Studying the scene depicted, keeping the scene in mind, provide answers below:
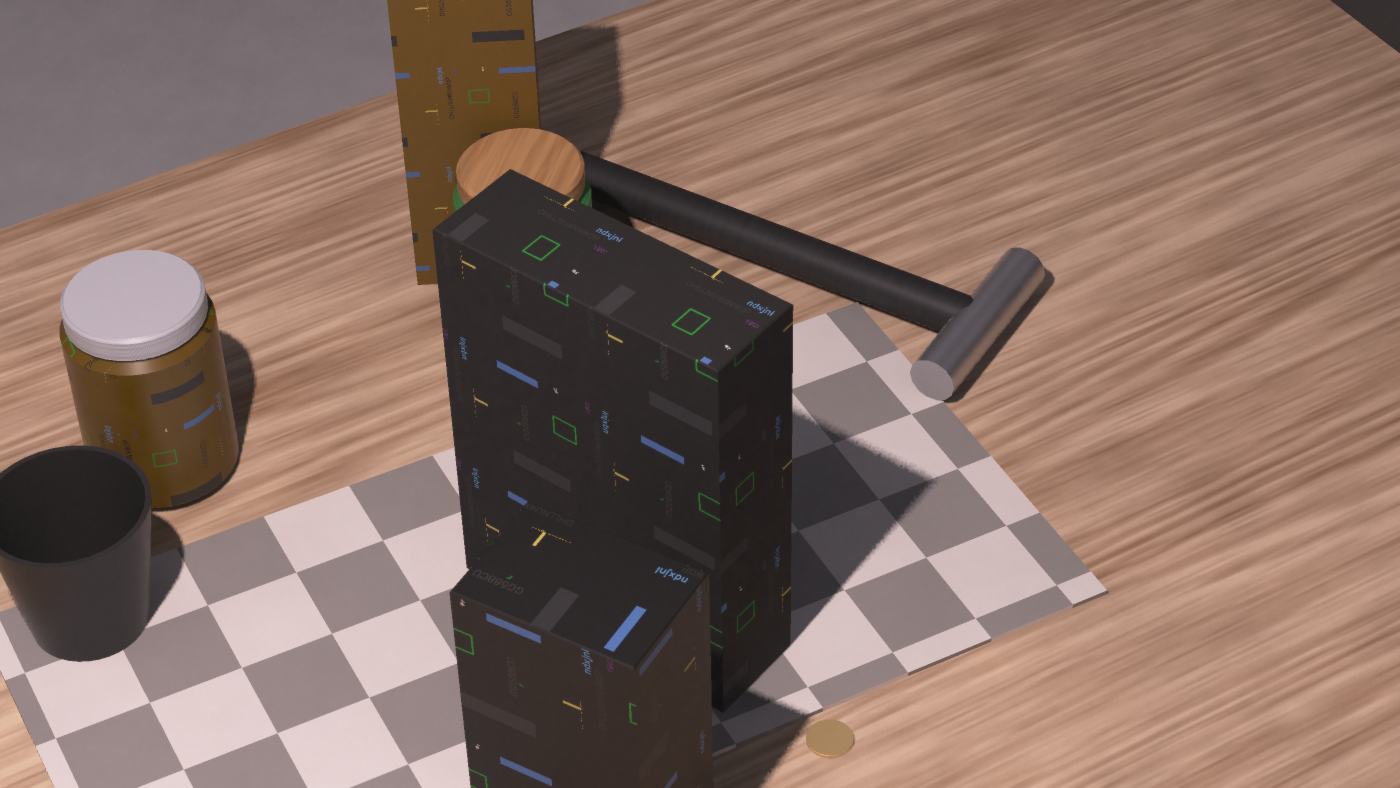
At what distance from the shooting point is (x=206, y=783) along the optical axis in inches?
54.91

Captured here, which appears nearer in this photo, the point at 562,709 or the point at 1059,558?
the point at 562,709

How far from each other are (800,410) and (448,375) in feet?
0.819

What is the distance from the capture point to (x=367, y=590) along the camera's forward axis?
1487mm

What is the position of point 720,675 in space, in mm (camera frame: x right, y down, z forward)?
(10, 136, 1404)

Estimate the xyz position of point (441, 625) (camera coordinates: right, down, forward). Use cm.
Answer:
(-13.0, 11.7, 146.8)

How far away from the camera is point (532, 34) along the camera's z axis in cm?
155.2

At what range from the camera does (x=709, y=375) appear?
4.177ft

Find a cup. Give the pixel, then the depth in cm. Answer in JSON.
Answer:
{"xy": [74, 525], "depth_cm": 147.4}

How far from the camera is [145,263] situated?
1.497 meters

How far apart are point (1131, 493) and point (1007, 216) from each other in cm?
23.6

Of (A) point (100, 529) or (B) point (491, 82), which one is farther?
(B) point (491, 82)

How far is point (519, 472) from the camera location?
1.413 m

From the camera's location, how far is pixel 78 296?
1.479 meters

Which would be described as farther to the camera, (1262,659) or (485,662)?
(1262,659)

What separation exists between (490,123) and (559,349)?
0.291 meters

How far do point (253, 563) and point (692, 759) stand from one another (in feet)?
0.982

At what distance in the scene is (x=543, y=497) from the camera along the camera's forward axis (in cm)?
141.3

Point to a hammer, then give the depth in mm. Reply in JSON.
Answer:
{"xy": [839, 270], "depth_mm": 1632}
